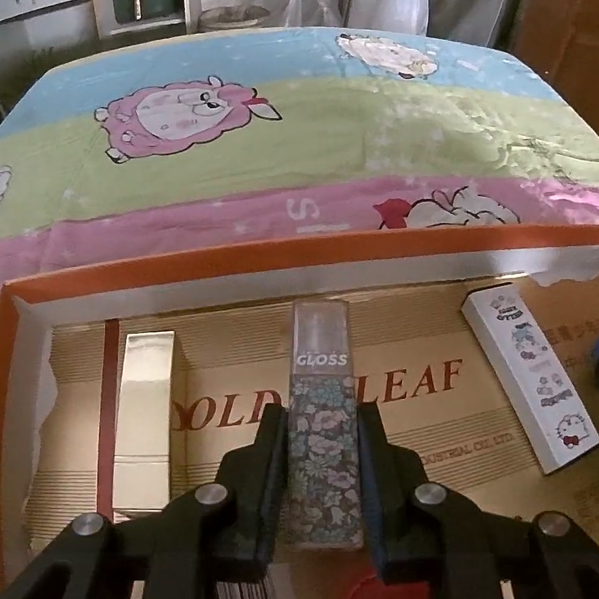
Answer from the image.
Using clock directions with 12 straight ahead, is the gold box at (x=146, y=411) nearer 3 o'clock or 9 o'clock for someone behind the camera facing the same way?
9 o'clock
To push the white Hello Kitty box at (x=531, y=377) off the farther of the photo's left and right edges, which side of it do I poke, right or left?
right
